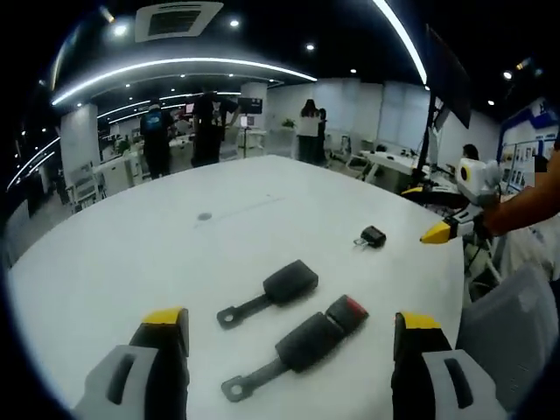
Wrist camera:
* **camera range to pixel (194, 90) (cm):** 430
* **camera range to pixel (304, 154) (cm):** 418
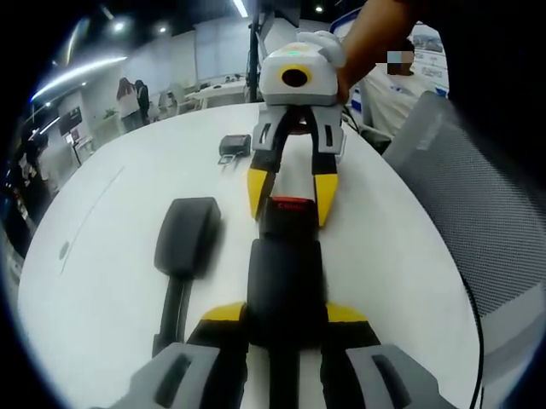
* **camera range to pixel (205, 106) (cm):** 168
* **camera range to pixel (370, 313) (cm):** 12
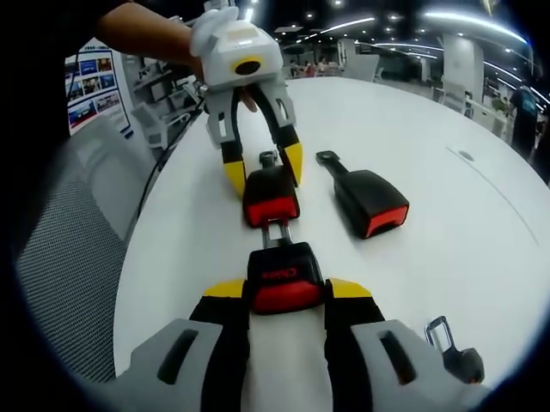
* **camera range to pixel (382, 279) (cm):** 11
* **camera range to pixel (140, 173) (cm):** 148
